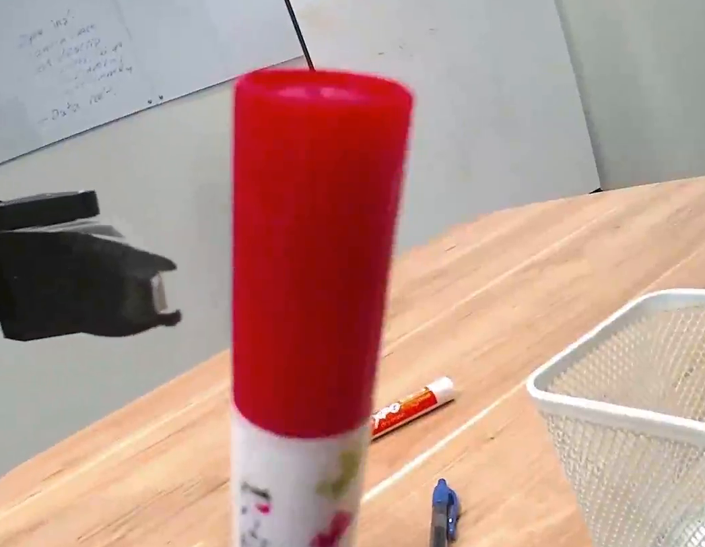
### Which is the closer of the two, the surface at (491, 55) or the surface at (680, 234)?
The surface at (680, 234)

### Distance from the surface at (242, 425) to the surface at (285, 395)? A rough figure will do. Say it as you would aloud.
One centimetre

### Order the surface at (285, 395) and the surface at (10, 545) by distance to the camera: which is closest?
The surface at (285, 395)

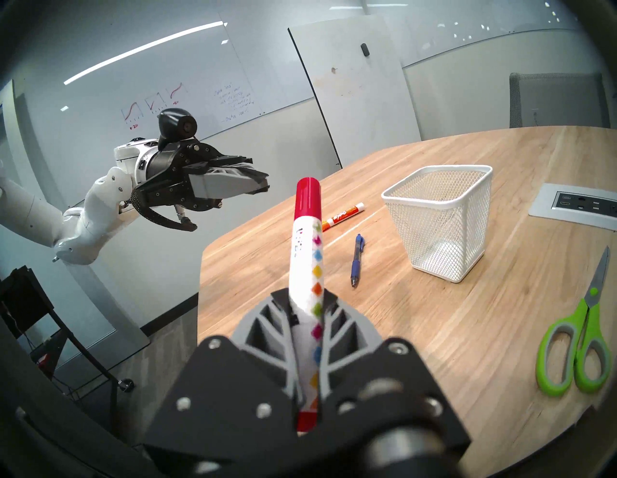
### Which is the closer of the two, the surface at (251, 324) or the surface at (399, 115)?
The surface at (251, 324)

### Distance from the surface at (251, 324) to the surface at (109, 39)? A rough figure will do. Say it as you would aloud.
Two hundred forty-two centimetres

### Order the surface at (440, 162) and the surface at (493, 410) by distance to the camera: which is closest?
The surface at (493, 410)

